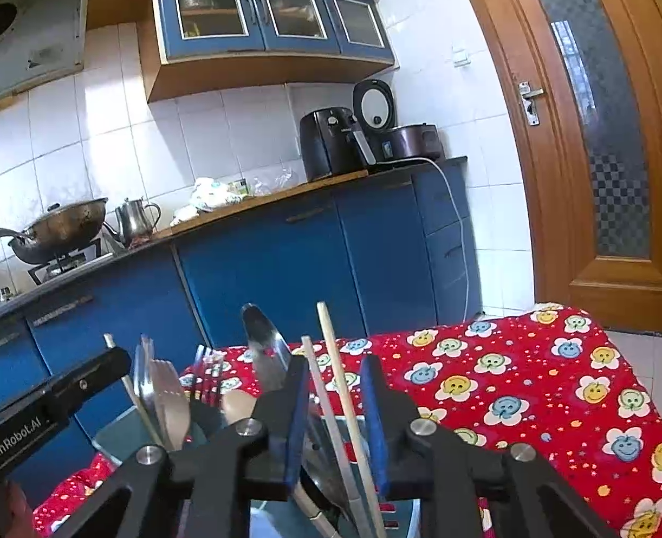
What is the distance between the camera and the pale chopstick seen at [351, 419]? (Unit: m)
0.143
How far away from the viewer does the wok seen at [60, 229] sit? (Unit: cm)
60.7
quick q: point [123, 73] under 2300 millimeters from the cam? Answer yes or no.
Yes.
